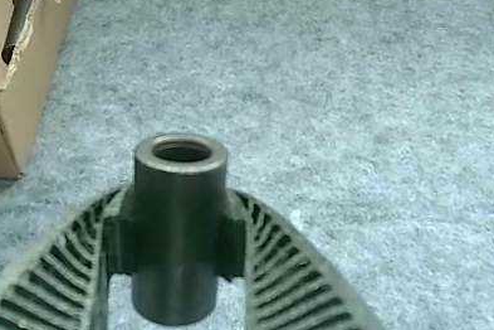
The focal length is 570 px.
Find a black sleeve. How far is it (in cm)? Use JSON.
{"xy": [177, 273], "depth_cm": 10.8}
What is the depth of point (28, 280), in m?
0.090
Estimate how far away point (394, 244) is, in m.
0.214
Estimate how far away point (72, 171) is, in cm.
23.0
